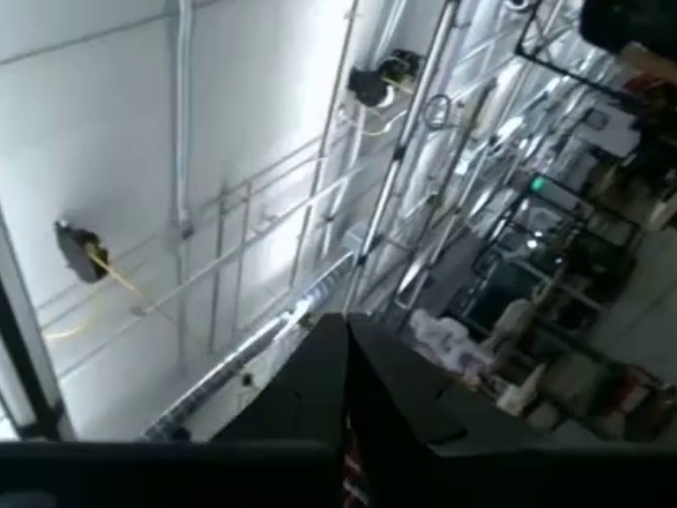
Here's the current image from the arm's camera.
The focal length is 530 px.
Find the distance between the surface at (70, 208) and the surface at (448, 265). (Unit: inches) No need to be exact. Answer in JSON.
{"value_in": 120}
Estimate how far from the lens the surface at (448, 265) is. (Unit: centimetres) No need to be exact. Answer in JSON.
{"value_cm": 435}
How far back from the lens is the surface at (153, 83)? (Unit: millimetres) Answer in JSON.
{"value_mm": 2024}
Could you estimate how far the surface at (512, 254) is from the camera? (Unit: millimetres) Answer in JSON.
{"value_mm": 4320}
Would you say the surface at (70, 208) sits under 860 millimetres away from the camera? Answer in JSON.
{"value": false}
